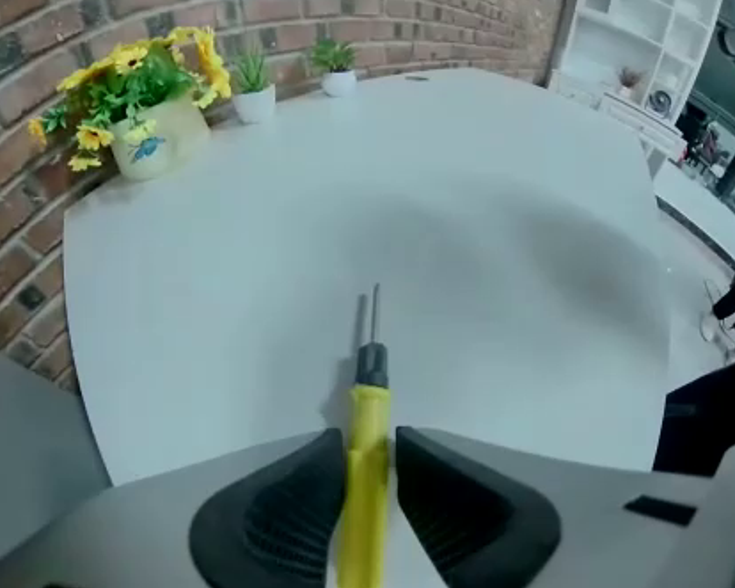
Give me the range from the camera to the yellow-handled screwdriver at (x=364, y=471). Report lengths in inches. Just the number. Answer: 3.7
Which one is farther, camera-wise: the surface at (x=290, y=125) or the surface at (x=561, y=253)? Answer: surface at (x=290, y=125)
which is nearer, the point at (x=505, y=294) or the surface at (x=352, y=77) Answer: point at (x=505, y=294)
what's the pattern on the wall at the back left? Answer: reddish-brown bricks
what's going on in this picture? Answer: a black gripper is holding a yellow-handled screwdriver over a white table, with potted plants along a brick wall behind it.
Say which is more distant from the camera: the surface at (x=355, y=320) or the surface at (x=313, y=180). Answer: surface at (x=313, y=180)
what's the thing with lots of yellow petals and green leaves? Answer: it's a pot of yellow flowers.
